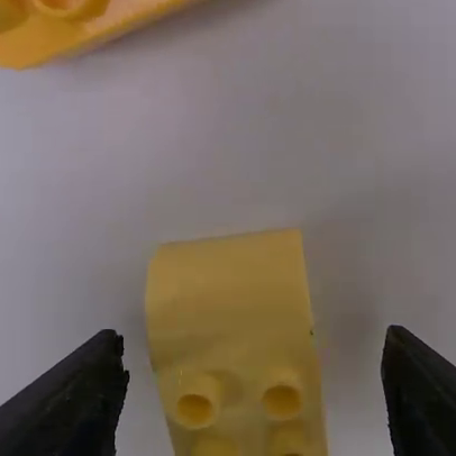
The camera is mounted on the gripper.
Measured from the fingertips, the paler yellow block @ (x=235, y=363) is 0.8 in away.
